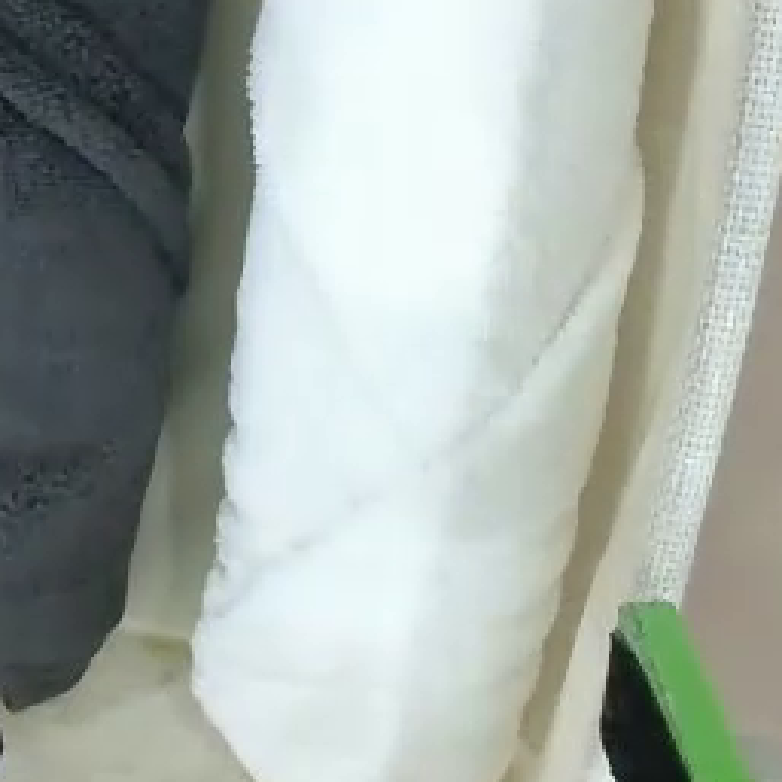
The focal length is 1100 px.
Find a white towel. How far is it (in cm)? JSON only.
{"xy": [457, 10], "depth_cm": 17.7}
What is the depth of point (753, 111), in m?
0.13
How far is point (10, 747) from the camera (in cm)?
27.6
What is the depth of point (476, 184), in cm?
18.5
